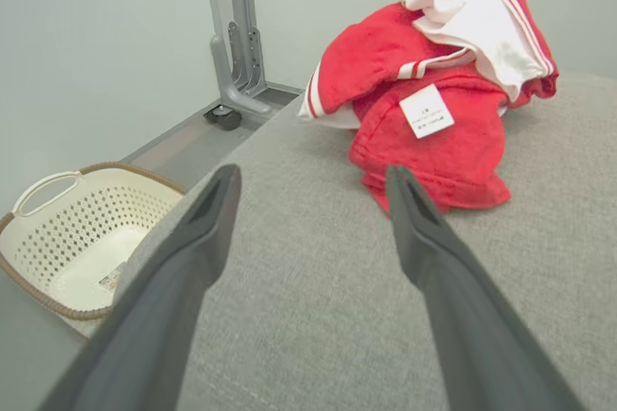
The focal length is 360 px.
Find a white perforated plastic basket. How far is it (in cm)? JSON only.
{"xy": [61, 246], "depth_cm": 65.9}
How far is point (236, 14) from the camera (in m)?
0.985
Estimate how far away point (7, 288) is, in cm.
60.4
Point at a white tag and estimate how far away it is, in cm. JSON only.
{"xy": [423, 106], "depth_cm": 23.7}
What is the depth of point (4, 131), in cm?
58.4
